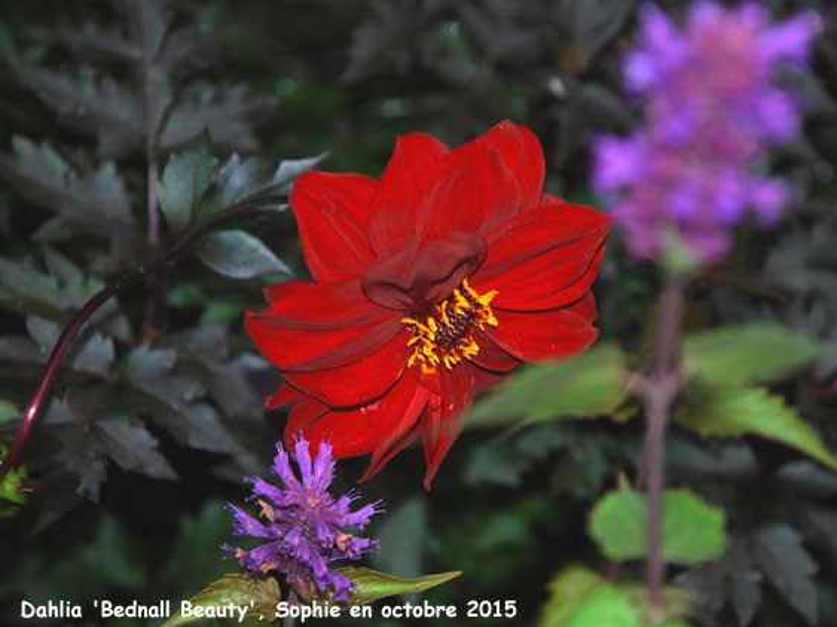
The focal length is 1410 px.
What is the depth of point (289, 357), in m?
0.37
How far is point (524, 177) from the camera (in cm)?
37.8
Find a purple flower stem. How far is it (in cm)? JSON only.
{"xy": [659, 416], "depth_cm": 27.1}
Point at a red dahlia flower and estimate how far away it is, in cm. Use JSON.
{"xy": [427, 291], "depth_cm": 37.1}
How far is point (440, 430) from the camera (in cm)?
37.4
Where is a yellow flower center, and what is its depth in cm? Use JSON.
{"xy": [449, 329], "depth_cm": 38.1}
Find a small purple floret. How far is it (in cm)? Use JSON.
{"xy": [304, 523], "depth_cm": 33.5}
